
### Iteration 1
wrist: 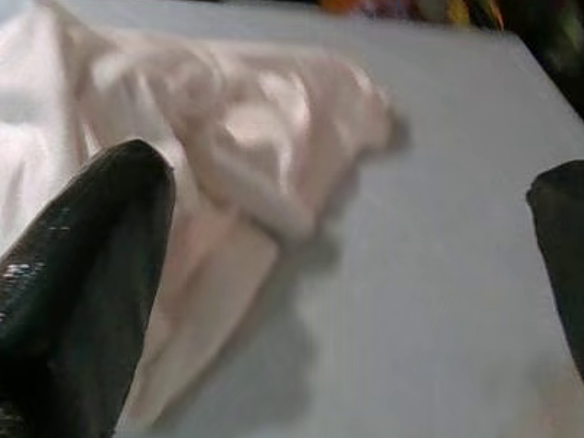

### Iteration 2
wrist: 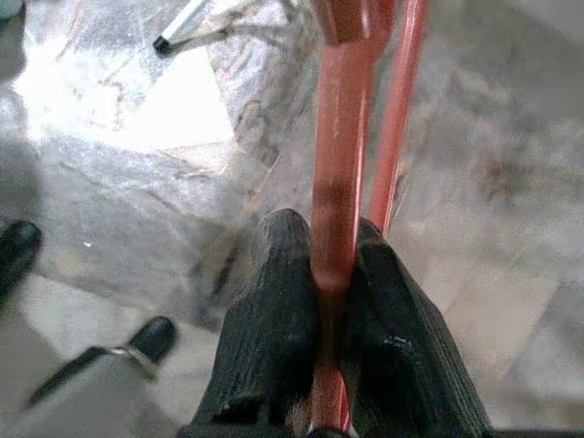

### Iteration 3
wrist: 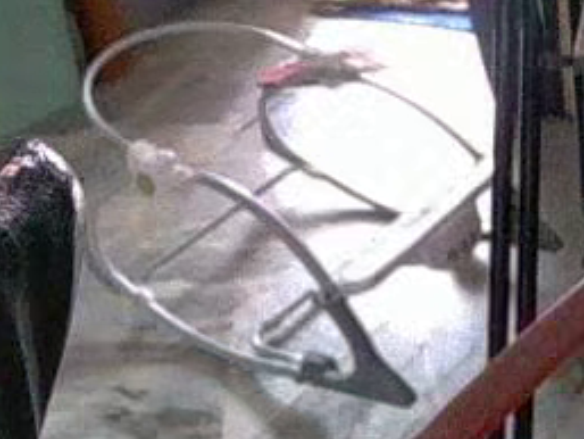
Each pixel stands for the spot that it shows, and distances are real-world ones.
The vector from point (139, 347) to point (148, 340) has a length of 1.7 cm.
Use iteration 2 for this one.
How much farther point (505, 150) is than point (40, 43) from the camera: 24.8 cm.
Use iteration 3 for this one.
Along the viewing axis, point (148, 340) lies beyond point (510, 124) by 59.6 cm.
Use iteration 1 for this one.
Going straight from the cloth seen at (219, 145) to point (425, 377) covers 16.3 cm.
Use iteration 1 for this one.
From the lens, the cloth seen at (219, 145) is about 33.4 cm away.
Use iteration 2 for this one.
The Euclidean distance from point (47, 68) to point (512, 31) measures 120.9 cm.
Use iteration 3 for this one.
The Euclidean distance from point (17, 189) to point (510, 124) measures 73.0 cm.
